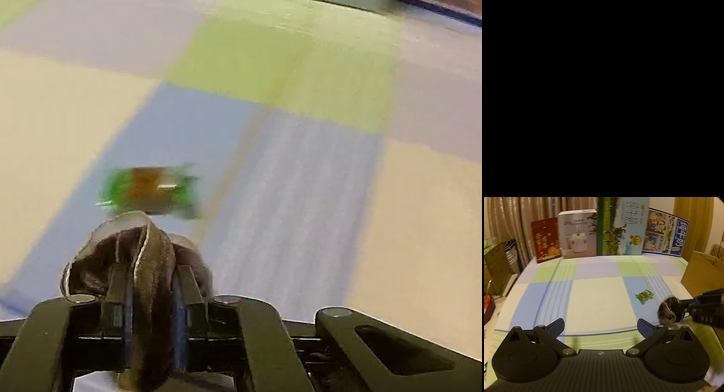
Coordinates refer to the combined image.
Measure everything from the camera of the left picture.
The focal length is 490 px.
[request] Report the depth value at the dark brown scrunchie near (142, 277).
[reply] approximately 12.8 centimeters
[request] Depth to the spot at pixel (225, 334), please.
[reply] approximately 9.5 centimeters
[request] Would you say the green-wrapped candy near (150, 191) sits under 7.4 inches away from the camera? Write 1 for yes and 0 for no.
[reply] 0
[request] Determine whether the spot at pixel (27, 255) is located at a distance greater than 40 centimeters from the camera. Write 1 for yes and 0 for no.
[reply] 0
